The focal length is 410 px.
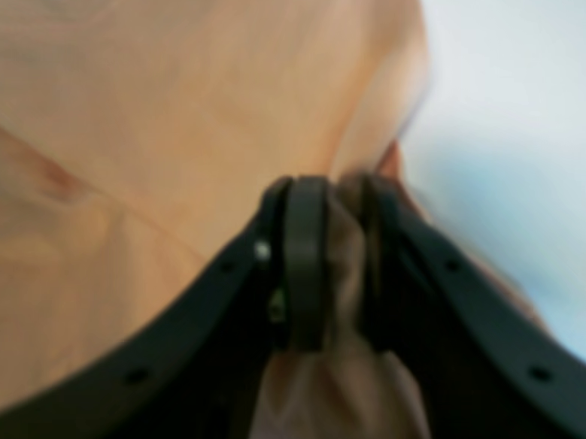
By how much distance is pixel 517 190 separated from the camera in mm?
120

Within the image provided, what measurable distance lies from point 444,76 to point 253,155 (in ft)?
0.23

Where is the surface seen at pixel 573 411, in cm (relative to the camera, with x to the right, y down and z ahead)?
(3.3, 2.2, 4.4)

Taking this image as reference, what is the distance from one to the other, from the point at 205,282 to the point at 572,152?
0.11 m

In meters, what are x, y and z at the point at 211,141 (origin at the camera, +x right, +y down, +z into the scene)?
(-0.027, -0.027, 0.148)

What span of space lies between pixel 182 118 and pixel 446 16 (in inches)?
3.91

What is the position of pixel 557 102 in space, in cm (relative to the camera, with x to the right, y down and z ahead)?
(8.2, -3.6, 11.9)

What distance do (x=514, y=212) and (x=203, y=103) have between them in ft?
0.37

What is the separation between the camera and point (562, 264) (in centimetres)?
11.2

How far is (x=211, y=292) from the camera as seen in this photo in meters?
0.07

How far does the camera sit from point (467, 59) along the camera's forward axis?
133 mm

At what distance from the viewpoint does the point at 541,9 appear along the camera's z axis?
0.409ft

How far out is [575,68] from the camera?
118 mm

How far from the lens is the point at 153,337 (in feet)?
0.21

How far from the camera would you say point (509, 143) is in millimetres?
123

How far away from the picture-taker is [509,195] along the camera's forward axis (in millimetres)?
120
